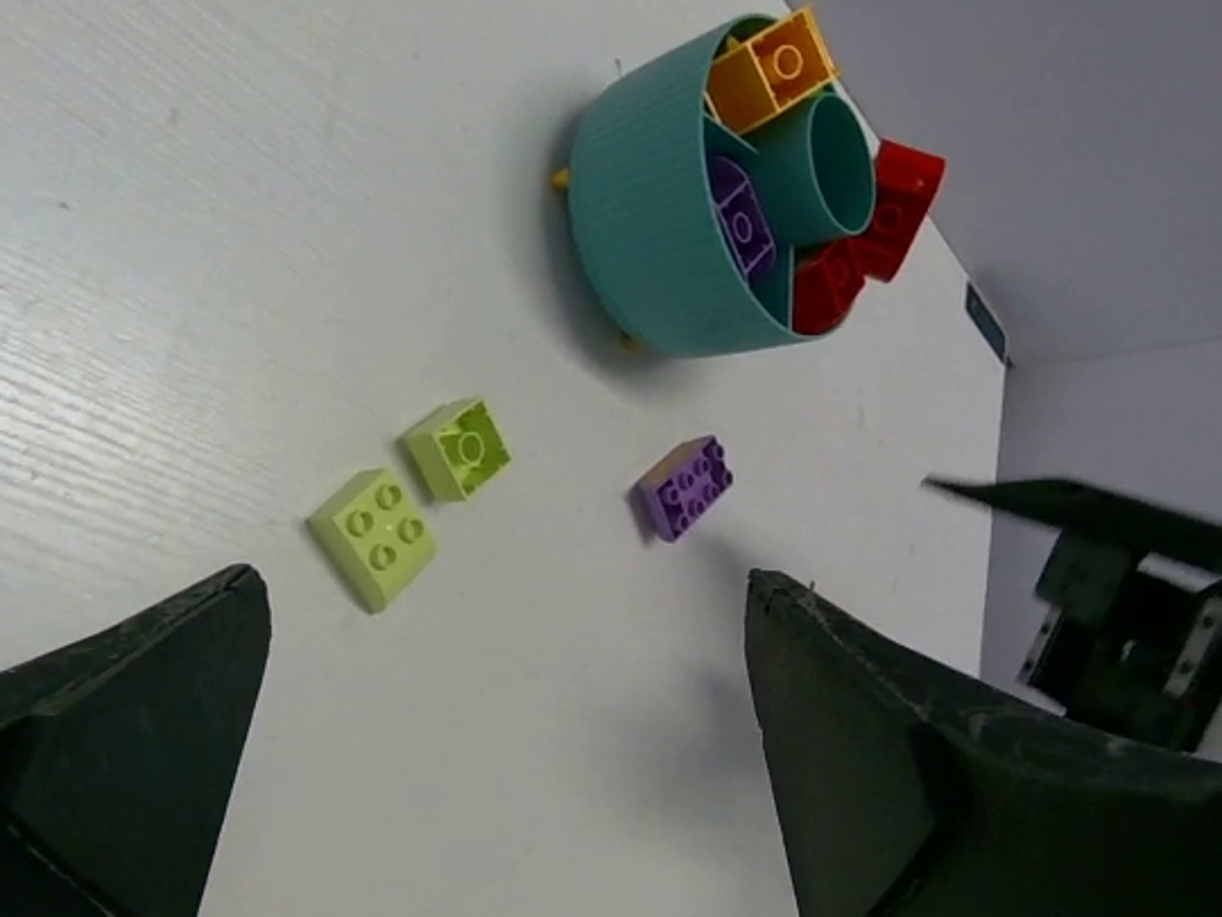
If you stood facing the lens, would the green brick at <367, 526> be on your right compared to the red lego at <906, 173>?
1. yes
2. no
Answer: 1
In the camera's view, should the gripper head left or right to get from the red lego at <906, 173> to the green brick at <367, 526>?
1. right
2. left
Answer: 2
